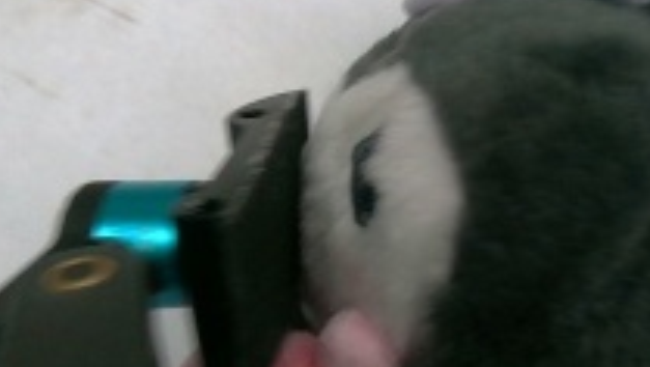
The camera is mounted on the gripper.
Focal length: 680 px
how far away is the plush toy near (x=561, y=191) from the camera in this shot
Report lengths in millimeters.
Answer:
76 millimeters
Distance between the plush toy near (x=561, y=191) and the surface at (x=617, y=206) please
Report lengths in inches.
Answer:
0.3 inches
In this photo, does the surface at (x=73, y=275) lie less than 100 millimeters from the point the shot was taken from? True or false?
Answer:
true
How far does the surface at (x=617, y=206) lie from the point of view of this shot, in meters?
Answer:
0.075 meters
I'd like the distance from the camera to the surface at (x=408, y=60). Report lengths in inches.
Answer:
3.6 inches
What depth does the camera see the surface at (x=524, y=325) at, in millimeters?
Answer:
78 millimeters
